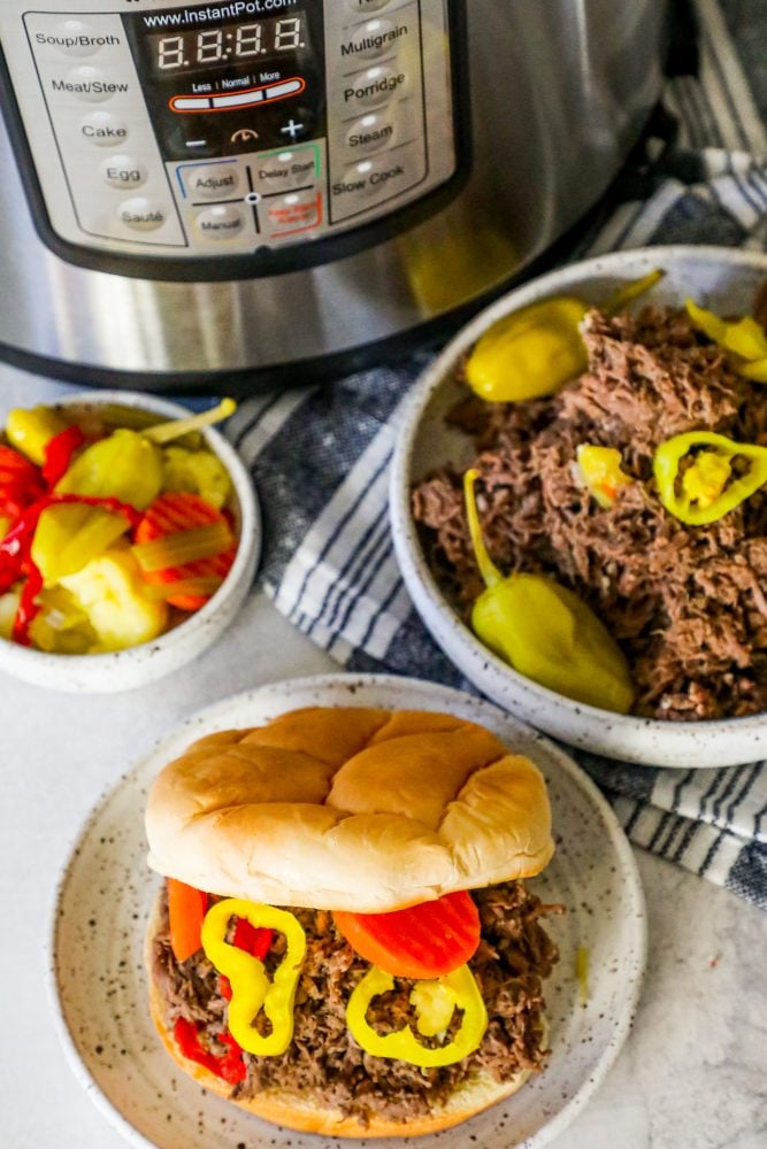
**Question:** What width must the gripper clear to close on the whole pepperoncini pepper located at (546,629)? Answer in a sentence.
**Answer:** The real-world width of the whole pepperoncini pepper located at (546,629) is close to 2.7 centimetres.

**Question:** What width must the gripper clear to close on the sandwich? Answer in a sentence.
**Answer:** The real-world width of the sandwich is close to 11.0 centimetres.

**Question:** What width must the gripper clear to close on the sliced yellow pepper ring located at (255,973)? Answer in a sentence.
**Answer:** The real-world width of the sliced yellow pepper ring located at (255,973) is close to 2.2 centimetres.

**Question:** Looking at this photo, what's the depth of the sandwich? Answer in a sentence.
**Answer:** Relative to the camera, the sandwich sits at a depth of 50.5 centimetres.

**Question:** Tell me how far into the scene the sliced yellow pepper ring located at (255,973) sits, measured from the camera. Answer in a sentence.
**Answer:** The range from the camera to the sliced yellow pepper ring located at (255,973) is 50.8 centimetres.

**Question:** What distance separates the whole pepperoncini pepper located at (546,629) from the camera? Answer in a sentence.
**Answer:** The whole pepperoncini pepper located at (546,629) is at a depth of 54.9 centimetres.

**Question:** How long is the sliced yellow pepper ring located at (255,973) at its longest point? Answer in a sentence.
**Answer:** From one end to the other, the sliced yellow pepper ring located at (255,973) is roughly 4.3 centimetres.

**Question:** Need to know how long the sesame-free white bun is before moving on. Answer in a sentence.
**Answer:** The longest side of the sesame-free white bun is approximately 10.6 centimetres.

